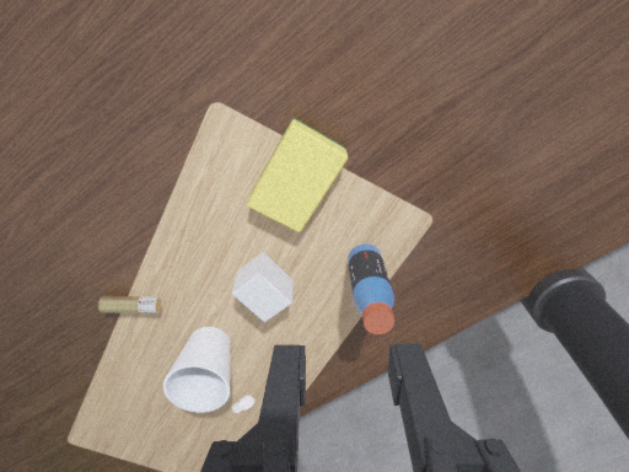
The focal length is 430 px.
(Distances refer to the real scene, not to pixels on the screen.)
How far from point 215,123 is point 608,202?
1.488 feet

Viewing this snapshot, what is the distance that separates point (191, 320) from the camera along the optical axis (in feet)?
1.857

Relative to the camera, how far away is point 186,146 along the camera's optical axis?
45.7cm

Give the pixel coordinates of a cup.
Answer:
(200, 381)

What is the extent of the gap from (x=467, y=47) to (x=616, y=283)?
63.3 centimetres

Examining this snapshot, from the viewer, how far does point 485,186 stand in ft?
1.588

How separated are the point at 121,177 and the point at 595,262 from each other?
2.901 ft

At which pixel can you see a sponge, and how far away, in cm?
[297,176], 44.0 cm

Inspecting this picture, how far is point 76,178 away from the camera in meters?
0.472

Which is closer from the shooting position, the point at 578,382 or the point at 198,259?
the point at 198,259

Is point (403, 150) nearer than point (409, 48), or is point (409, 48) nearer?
point (409, 48)

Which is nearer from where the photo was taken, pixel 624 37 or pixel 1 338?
pixel 624 37

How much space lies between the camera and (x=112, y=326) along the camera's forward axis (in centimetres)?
57.0

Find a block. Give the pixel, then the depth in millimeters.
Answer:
[263, 288], 483 millimeters

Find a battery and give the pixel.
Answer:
(129, 304)

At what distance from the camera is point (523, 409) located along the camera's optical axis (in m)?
0.740

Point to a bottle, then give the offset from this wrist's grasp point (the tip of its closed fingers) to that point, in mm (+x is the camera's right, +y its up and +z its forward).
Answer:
(371, 288), offset (46, -7, 277)

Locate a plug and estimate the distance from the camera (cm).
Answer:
(243, 403), 62.3 cm

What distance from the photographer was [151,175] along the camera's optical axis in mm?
472

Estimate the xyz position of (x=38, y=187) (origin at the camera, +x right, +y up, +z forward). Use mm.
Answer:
(-307, 54, 476)

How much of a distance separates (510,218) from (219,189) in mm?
340

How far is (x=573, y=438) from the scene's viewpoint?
66.1cm

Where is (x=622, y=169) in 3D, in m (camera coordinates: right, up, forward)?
(0.343, 0.075, 0.477)
